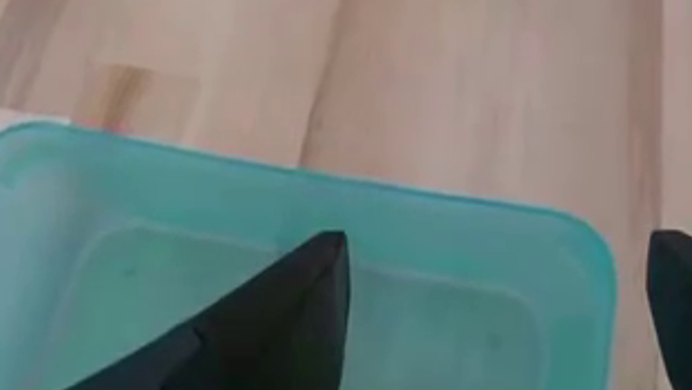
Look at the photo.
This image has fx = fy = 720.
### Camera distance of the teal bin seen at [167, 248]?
275 millimetres

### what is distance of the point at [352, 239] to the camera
261 millimetres

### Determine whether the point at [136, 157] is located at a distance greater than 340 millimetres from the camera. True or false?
false

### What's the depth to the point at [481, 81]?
288 millimetres

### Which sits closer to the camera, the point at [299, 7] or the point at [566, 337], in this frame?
the point at [566, 337]

